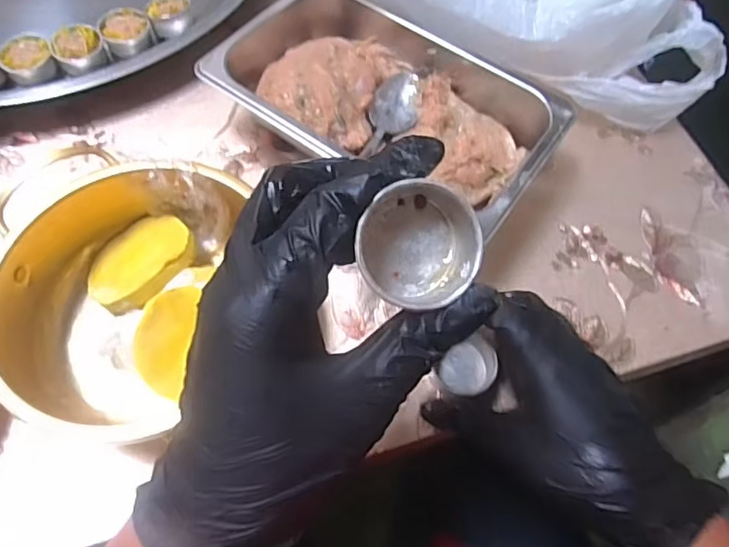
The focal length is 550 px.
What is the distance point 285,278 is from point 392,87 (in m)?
0.32

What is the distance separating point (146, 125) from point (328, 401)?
0.38m

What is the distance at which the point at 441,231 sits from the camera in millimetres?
213

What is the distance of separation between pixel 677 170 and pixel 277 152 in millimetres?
346

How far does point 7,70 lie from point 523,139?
1.462ft

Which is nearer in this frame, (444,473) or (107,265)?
(107,265)

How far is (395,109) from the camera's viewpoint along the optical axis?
44.8 centimetres

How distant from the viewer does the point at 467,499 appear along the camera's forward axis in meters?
0.54

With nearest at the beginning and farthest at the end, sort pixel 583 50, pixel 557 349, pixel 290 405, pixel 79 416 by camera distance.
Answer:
pixel 290 405 < pixel 557 349 < pixel 79 416 < pixel 583 50

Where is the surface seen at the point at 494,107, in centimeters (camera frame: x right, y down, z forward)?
(11.1, -14.4, 46.2)

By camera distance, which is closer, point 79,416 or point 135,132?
point 79,416

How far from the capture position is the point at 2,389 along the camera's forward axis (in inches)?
11.84

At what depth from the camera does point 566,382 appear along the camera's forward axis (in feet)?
0.98

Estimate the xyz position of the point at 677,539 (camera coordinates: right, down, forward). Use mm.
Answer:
(147, 122, 274)

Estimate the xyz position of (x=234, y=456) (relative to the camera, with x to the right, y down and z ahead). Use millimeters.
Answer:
(-42, 58, 186)

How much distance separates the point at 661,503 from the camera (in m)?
0.28

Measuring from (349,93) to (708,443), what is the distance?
3.747 ft

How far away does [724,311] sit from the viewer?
0.42 metres

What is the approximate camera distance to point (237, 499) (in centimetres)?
18.7

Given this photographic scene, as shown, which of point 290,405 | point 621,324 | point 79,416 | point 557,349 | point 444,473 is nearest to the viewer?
point 290,405

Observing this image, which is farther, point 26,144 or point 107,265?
point 26,144

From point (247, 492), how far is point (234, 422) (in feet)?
0.07

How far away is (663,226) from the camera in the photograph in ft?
1.46
